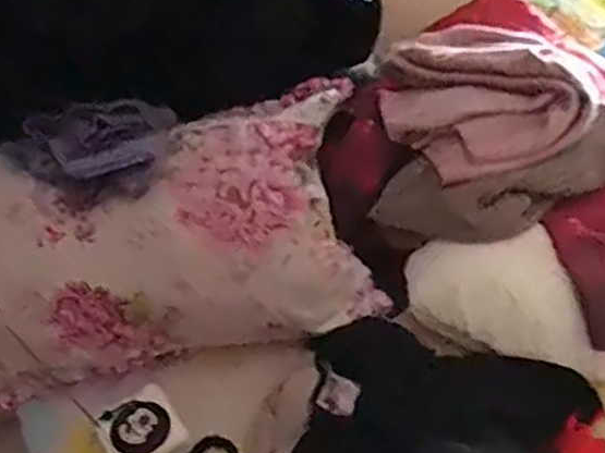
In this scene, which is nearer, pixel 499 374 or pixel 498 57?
pixel 499 374

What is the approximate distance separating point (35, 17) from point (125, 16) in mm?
121

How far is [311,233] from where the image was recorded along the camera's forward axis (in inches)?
42.64

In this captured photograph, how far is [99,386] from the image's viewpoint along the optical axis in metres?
1.09

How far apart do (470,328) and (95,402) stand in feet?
1.85

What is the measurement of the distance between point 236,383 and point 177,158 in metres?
0.34

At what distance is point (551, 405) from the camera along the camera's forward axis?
97.9cm

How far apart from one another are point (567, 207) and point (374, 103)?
0.33m

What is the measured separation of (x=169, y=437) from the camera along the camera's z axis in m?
1.01

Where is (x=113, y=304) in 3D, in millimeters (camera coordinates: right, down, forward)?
(-260, 111, 1027)

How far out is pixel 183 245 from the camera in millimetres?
1032

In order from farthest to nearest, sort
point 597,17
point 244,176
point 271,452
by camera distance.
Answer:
point 597,17 → point 244,176 → point 271,452

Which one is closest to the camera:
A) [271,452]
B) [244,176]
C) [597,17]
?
[271,452]

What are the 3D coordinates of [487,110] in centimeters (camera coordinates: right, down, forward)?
(26.8, -16.3, 109.6)

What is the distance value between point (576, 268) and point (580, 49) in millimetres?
480

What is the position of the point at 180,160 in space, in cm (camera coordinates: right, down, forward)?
(-16.5, -8.5, 103.2)

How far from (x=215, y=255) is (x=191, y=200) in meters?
0.08

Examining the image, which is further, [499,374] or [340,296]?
[340,296]

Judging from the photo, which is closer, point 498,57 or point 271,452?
point 271,452

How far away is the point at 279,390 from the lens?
104.2 centimetres

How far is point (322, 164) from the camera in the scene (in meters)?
1.15

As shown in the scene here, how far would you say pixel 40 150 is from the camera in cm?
105.9

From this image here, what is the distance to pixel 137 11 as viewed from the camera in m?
1.10
